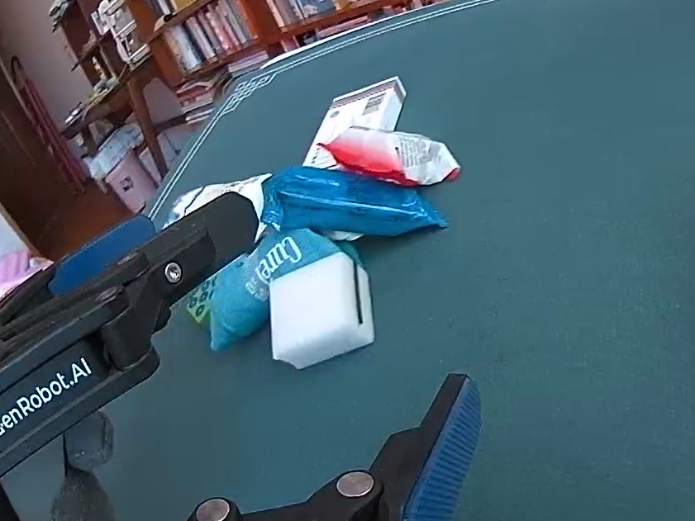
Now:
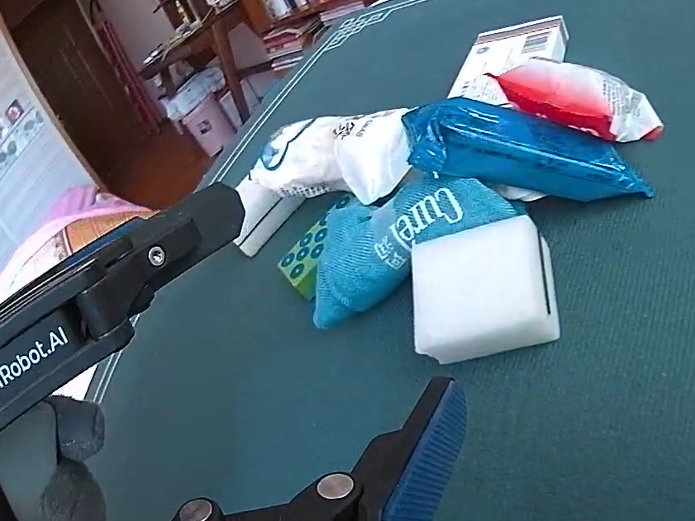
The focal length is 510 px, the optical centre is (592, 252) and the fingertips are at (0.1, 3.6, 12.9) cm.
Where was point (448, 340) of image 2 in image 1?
[296, 350]
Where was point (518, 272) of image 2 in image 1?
[337, 295]
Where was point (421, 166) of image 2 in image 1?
[269, 223]
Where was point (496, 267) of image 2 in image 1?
[323, 292]
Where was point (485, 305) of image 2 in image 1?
[316, 321]
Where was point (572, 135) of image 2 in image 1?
[380, 186]
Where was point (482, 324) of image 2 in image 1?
[315, 336]
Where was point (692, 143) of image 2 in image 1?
[488, 177]
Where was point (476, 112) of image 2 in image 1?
[306, 178]
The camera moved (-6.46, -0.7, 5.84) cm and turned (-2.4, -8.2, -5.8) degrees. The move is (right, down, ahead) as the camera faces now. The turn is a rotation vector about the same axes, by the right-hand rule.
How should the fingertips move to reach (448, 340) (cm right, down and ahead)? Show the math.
Match in image 1: (296, 350)
Lens distortion: too large to triangulate
Depth by eye ≈ 17.3 cm
Right of the camera ≈ -5.1 cm
Down from the camera ≈ 3.1 cm
Offset = (right, down, depth) - fingertips = (-5.1, 3.1, 17.3) - (0.1, 3.6, 12.9) = (-5.2, -0.5, 4.4) cm
Would the fingertips close on that exact spot? no
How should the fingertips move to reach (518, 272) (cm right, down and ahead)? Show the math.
Match in image 1: (337, 295)
Lens distortion: too large to triangulate
Depth by eye ≈ 17.8 cm
Right of the camera = (x - centre x) · depth / focal length = (518 - 592) · 17.8 / 510 = -2.6 cm
Down from the camera = (y - centre y) · depth / focal length = (272 - 252) · 17.8 / 510 = 0.7 cm
Offset = (right, down, depth) - fingertips = (-2.6, 0.7, 17.8) - (0.1, 3.6, 12.9) = (-2.7, -2.9, 4.9) cm
Would the fingertips close on that exact spot? no
